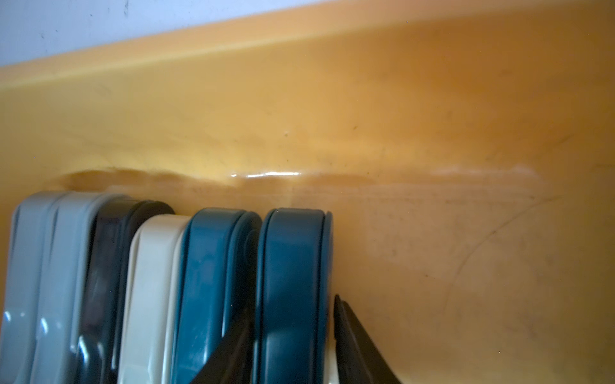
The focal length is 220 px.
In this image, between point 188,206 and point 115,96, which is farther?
point 188,206

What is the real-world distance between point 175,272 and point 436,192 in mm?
120

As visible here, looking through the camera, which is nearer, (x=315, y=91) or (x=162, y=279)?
(x=315, y=91)

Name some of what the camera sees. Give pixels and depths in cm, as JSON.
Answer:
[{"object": "outermost teal bar", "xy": [292, 282], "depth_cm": 8.3}]

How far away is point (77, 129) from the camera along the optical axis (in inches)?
3.79

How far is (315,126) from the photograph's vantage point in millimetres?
84

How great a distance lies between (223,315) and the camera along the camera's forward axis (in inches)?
3.40

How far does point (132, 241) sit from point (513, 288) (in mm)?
167

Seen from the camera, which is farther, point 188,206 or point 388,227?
point 188,206

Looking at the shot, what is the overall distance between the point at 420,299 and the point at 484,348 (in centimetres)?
3.0

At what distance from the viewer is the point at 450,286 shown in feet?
0.32

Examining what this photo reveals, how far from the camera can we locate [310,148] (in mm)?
97

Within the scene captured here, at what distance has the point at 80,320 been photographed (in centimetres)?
10.1

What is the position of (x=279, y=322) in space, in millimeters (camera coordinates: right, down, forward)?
(-8, 46, 81)

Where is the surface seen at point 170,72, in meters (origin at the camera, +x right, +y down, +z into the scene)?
(-0.040, -0.034, 0.066)

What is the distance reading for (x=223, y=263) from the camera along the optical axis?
87 mm

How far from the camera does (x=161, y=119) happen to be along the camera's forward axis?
3.41 inches

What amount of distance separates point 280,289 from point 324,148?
0.06 metres
